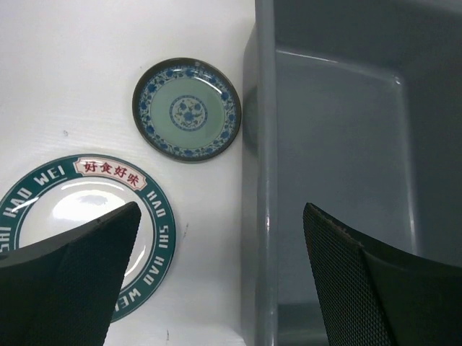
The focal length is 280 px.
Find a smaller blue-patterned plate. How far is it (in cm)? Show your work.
Pixel: (186, 104)
Edges: (147, 70), (225, 148)
Apparent size = √((225 − 147)² + (148 − 70)²) = 110 px
Real size ≈ 14.9 cm
Distance = focal length × real size / apparent size = 280 × 14.9 / 110 = 37.9 cm
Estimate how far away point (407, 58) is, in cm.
48.1
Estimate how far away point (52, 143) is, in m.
0.348
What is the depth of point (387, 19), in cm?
40.3
